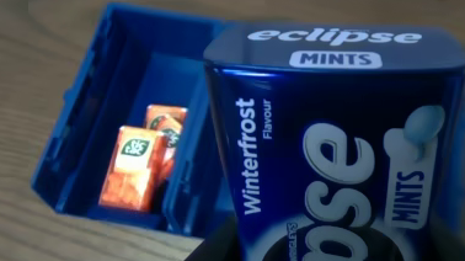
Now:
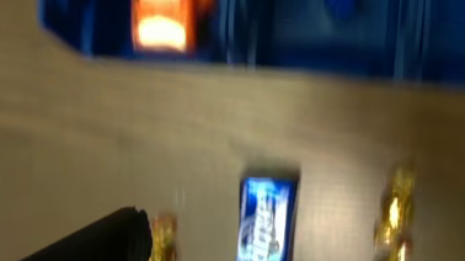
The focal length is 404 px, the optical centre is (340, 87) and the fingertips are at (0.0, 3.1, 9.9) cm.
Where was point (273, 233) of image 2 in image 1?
out of view
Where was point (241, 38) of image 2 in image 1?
[180, 212]
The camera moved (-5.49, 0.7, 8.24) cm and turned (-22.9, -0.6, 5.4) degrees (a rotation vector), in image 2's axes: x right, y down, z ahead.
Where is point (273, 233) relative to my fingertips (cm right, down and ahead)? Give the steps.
Match in image 1: out of view, so can't triangulate
Depth by eye: about 26.4 cm
Right of the camera = (x - centre x) * depth / focal length = (273 - 340) * 26.4 / 404 = -4.4 cm
Down from the camera = (y - centre y) * depth / focal length = (233 - 87) * 26.4 / 404 = 9.5 cm
From the fingertips = (right, down, depth) - fingertips = (-4.4, 9.5, 26.4) - (0.0, 3.1, 9.9) = (-4.4, 6.4, 16.5) cm
Is that point where the fingertips would close? no
